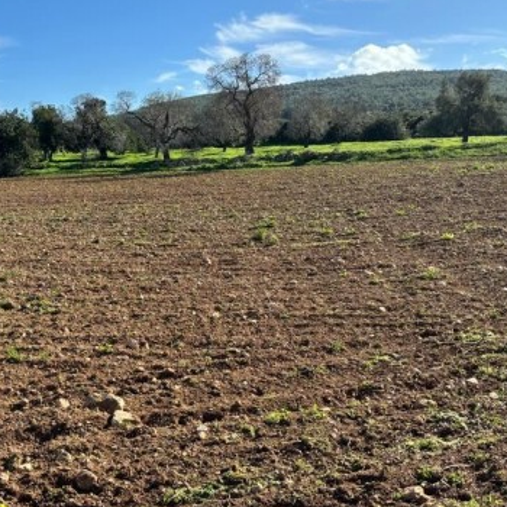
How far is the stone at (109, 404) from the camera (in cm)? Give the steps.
Edges: (97, 404), (125, 404)
Physical size: about 31.0 cm
Size in the image = 125 - 97 = 28 px
Focal length: about 660 px
Depth = focal length * physical size / size in the image = 660 * 31.0 / 28 = 730.7 cm
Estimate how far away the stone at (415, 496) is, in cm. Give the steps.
Edges: (400, 494), (430, 498)
Physical size: about 23.8 cm
Size in the image = sqrt((430 - 400)^2 + (498 - 494)^2) = 30 px
Depth = focal length * physical size / size in the image = 660 * 23.8 / 30 = 523.6 cm
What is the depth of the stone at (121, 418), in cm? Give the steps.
Edges: (108, 419), (139, 419)
Physical size: about 32.8 cm
Size in the image = 139 - 108 = 31 px
Depth = focal length * physical size / size in the image = 660 * 32.8 / 31 = 698.3 cm
